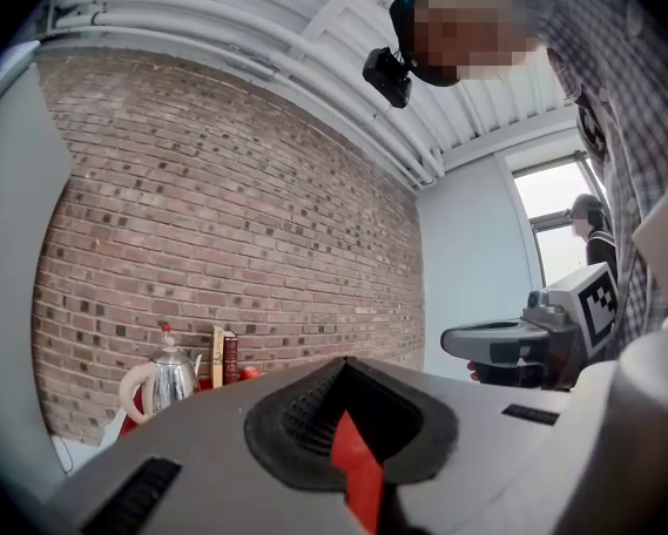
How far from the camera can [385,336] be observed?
1.27 metres

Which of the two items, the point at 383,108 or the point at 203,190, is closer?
the point at 203,190

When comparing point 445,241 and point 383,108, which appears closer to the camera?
point 383,108

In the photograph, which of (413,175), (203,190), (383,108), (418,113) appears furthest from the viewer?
(413,175)

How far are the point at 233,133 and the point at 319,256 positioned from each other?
856 mm

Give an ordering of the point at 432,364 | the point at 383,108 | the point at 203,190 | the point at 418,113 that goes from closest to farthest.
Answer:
1. the point at 203,190
2. the point at 383,108
3. the point at 418,113
4. the point at 432,364

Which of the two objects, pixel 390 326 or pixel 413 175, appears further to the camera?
pixel 413 175

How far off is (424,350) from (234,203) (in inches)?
80.68

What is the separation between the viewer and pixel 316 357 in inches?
35.12

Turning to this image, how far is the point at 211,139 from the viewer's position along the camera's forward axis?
69.6cm

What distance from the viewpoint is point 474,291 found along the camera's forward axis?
139.4cm

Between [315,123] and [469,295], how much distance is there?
2009mm

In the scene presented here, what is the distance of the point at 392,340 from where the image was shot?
4.311ft

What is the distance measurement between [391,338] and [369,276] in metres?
0.55

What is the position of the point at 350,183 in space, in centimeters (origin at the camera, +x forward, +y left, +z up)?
(128.3, -12.2, 64.3)

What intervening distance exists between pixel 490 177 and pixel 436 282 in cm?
126.8

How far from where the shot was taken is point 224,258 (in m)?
0.70

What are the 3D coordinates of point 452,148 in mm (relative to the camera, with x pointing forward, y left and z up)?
(1593, -1353, 1395)

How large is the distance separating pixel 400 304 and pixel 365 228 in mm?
722

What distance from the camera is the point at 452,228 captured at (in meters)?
1.66

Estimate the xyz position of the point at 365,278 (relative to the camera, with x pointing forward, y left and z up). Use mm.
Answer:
(1224, -221, -78)

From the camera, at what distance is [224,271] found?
0.69 metres

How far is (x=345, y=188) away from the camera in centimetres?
123.9
